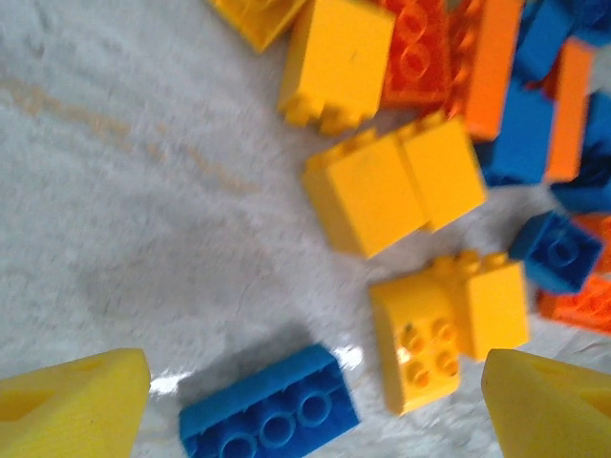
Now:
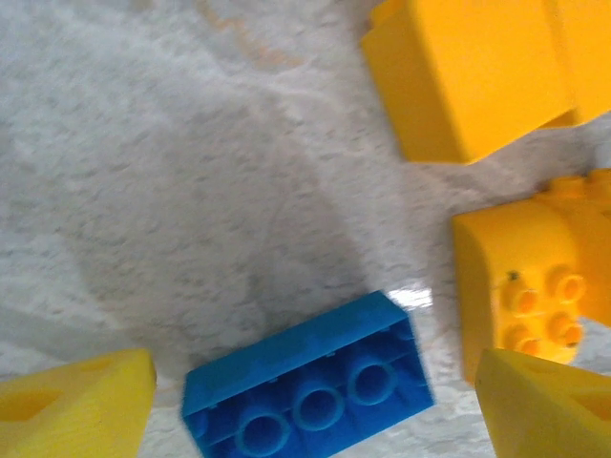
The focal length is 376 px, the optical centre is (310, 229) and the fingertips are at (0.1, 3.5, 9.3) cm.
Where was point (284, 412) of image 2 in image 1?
[252, 435]
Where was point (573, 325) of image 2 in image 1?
[452, 360]
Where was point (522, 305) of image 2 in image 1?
[416, 347]
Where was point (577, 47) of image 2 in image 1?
[426, 186]
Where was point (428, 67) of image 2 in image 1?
[338, 202]
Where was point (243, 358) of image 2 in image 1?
[223, 394]
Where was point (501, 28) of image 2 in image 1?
[379, 178]
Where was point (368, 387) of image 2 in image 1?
[312, 413]
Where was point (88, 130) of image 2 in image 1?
[116, 238]
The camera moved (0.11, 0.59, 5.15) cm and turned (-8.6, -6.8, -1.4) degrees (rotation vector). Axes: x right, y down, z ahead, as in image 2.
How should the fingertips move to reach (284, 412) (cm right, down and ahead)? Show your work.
Same point in image 1: (252, 435)
Lens distortion: small
Without the rotation = (252, 435) rotated by (8.6, 6.8, 1.4) degrees = (295, 364)
Disparity in y = 364 − 412 = -48 px
Pixels from centre = 364 − 229 = 135 px
Depth = (focal length × move down − pixels from centre × move ahead) ÷ disparity = (376 × 0.59 − 135 × 5.15) ÷ (-48) = (221.84 − 695.25) ÷ (-48) = -473.41 ÷ (-48) = 9.9 cm
Right of the camera = (x − centre x) × depth ÷ focal length = (284 − 310) × 9.9 ÷ 376 = -0.7 cm
Down from the camera = (y − centre y) × depth ÷ focal length = (412 − 229) × 9.9 ÷ 376 = 4.8 cm
From the fingertips = (right, down, depth) − fingertips = (-0.7, 4.8, 9.9) − (0.1, 3.5, 9.3) = (-0.8, 1.3, 0.6) cm
Between the fingers? maybe
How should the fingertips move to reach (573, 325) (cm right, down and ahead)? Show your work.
Same point in image 1: (452, 360)
Lens distortion: small
Without the rotation = (452, 360) rotated by (8.6, 6.8, 1.4) degrees = (496, 308)
Disparity in x = 496 − 573 = -77 px
Pixels from centre = 496 − 310 = 186 px
Depth = (focal length × move right − pixels from centre × move ahead) ÷ disparity = (376 × 0.11 − 186 × 5.15) ÷ (-77) = (41.36 − 957.9) ÷ (-77) = -916.54 ÷ (-77) = 11.9 cm
Right of the camera ≈ 8.5 cm
Down from the camera ≈ 3.1 cm
From the fingertips = (right, down, depth) − fingertips = (8.5, 3.1, 11.9) − (0.1, 3.5, 9.3) = (8.4, -0.4, 2.6) cm
Between the fingers? no
